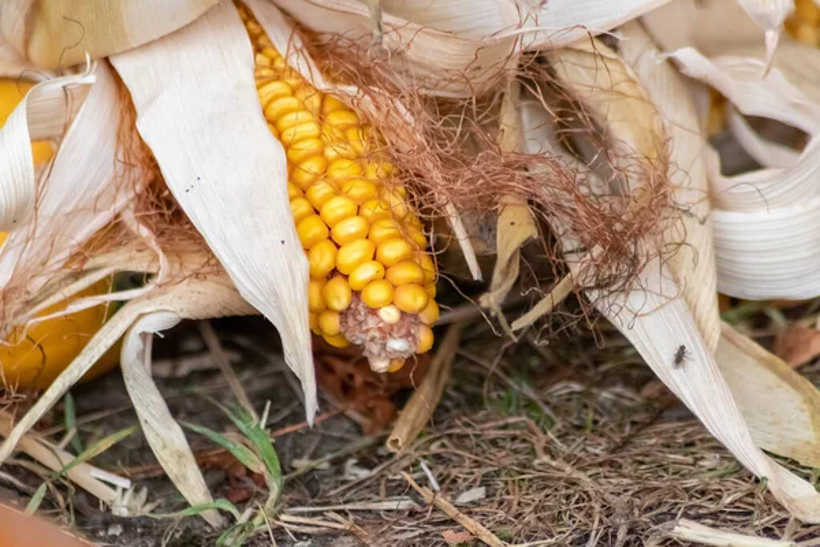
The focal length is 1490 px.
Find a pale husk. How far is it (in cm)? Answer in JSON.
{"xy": [682, 178], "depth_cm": 47.1}
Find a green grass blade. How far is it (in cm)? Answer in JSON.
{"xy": [201, 509], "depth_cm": 43.7}
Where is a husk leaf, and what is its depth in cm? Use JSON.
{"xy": [510, 212], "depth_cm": 44.3}
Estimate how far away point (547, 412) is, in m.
0.493
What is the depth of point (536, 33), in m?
0.453
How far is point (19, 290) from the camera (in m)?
0.450
